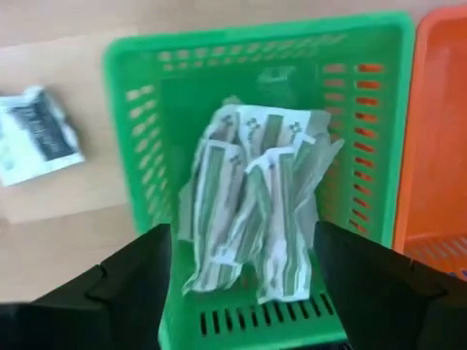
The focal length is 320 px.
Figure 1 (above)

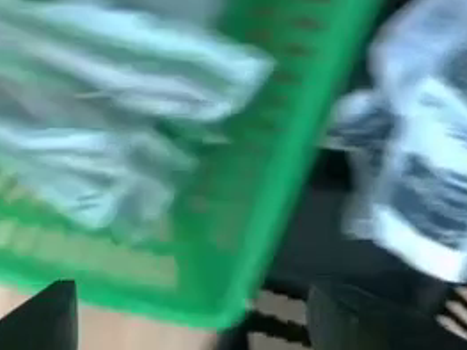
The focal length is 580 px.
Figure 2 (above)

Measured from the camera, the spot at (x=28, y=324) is 3.1 inches away.
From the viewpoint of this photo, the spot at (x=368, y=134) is 7.2 inches away.
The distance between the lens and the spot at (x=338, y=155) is 8.0 inches.
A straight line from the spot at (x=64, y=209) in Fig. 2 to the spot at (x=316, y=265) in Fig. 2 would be 3.9 inches long.
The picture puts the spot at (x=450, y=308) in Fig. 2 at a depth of 8.9 inches.
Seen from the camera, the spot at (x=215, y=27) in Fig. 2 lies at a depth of 7.0 inches.
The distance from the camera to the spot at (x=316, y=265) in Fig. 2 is 8.6 inches.
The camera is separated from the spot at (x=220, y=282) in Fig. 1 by 6.8 inches.
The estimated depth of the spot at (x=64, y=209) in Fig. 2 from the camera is 6.3 inches.
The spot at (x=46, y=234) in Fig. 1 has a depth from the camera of 7.0 inches.
